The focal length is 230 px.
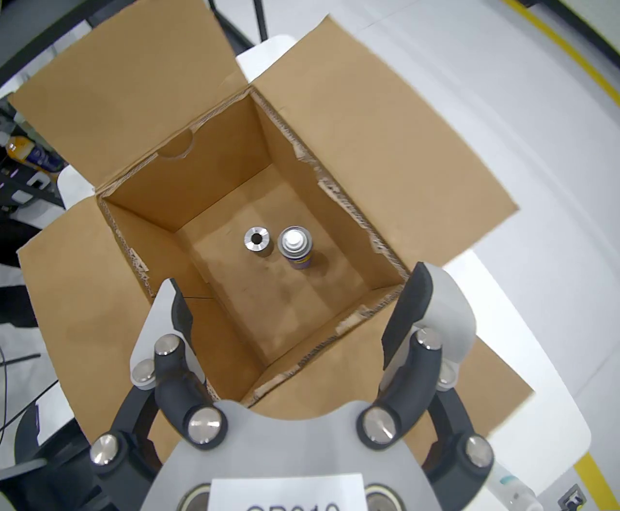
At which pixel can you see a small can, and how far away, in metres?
[296,248], 0.292 metres

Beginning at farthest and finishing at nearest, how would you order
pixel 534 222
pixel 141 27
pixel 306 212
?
pixel 534 222
pixel 306 212
pixel 141 27

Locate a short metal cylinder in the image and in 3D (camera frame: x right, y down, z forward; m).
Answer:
(255,240), at (-0.078, -0.019, 0.364)

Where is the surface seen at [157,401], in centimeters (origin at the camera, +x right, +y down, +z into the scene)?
(-4.5, 4.4, 6.9)

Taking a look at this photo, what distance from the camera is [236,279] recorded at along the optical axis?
392 mm

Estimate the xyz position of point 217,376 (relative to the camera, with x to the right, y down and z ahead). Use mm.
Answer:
(-96, 135, 255)

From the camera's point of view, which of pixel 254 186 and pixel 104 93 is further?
pixel 254 186

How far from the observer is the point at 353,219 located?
24.9 cm

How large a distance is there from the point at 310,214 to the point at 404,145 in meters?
0.20

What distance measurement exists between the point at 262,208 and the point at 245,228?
4.5cm

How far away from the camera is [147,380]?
77 mm

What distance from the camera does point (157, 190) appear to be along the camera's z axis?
318 millimetres

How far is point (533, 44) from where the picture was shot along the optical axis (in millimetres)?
1198

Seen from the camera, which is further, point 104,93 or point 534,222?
point 534,222

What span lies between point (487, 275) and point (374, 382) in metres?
0.32

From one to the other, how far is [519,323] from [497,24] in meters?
1.93

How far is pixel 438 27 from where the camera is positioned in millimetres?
1250

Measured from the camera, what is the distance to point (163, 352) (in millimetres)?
79

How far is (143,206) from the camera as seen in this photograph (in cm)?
32.6
